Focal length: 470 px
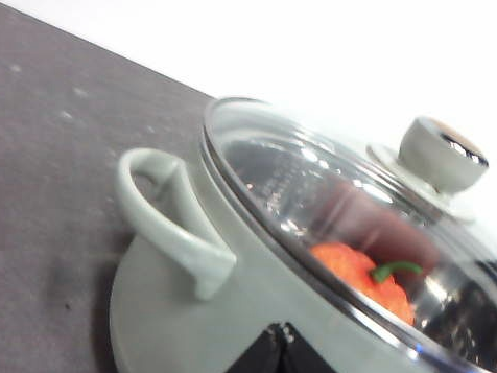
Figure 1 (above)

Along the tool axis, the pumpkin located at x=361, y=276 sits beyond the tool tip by fifteen centimetres.
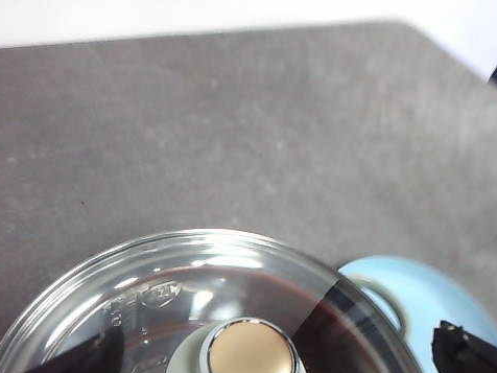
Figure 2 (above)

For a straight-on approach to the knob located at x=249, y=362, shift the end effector one centimetre left and five centimetres down.
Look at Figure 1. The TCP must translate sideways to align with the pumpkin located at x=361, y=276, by five centimetres right.
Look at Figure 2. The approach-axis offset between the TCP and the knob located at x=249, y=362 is seven centimetres.
